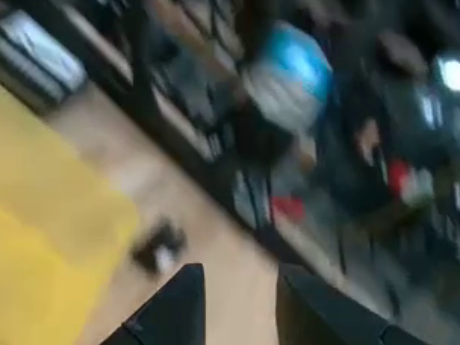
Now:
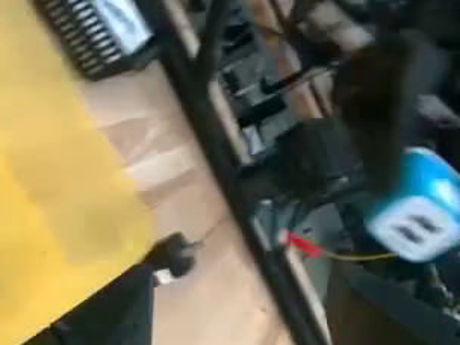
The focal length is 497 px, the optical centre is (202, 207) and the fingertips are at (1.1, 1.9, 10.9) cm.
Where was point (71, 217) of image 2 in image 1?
[63, 225]
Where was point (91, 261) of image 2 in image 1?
[93, 257]
